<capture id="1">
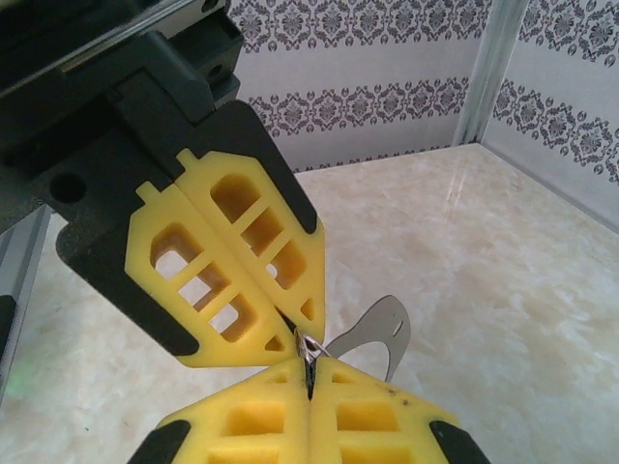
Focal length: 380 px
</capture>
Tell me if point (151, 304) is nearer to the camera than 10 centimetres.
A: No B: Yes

B

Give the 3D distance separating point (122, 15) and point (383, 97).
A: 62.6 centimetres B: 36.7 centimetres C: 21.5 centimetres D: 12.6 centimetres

A

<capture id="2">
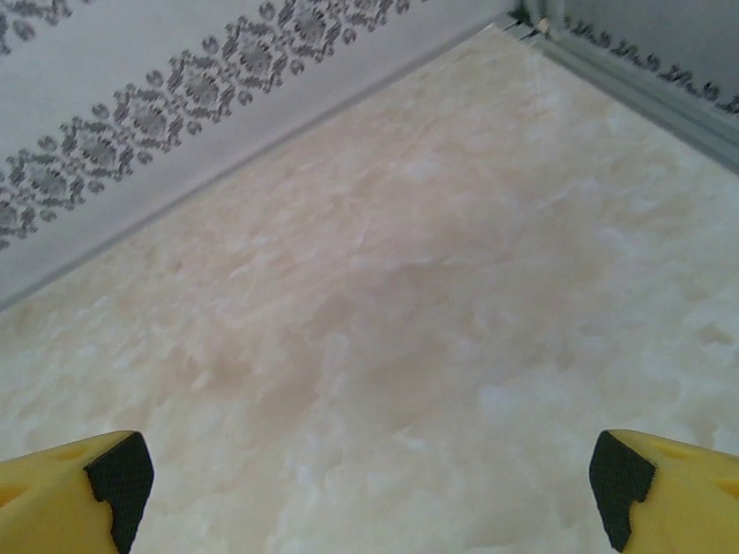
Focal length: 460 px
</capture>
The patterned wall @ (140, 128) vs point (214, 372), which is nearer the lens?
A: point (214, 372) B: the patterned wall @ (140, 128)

A

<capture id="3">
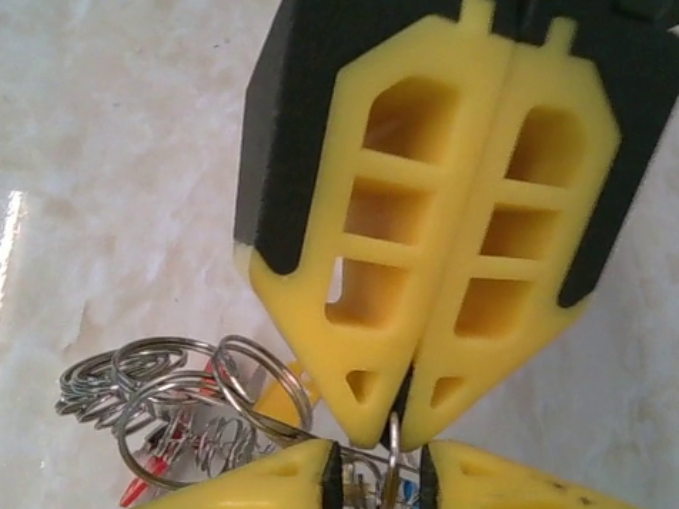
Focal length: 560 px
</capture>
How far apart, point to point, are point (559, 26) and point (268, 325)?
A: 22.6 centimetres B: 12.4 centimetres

A

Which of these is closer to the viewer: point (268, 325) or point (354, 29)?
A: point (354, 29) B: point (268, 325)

A

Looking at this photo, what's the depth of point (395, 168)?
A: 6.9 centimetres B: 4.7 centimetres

A

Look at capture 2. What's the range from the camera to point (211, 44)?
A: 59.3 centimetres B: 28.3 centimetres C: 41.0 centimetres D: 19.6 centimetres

C

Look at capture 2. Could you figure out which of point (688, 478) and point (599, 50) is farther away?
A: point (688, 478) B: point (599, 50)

B

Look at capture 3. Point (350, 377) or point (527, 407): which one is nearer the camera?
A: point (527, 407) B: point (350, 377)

B

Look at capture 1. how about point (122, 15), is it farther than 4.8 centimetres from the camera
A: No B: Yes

B

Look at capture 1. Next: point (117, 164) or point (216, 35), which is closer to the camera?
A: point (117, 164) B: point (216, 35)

A

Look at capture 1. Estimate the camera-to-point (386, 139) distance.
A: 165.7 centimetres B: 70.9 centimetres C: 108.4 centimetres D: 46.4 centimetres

B

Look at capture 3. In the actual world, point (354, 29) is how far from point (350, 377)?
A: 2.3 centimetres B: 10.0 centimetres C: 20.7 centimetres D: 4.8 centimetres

D

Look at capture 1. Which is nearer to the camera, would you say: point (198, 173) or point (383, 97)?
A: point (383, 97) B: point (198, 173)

B

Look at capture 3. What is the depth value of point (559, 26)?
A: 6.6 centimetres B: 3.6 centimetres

A

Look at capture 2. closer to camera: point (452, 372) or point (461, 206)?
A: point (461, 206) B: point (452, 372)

B

